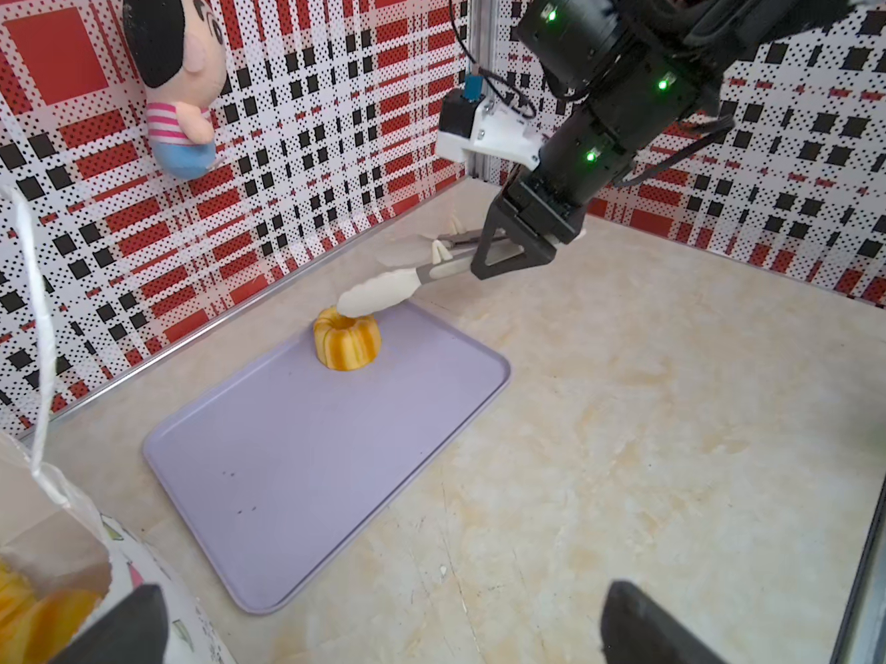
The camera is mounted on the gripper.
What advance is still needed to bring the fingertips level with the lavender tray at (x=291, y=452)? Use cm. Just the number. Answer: 33.2
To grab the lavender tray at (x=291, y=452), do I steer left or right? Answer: left
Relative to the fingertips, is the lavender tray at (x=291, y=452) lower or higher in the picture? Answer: higher
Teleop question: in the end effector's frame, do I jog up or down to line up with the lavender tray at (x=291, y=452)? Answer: down
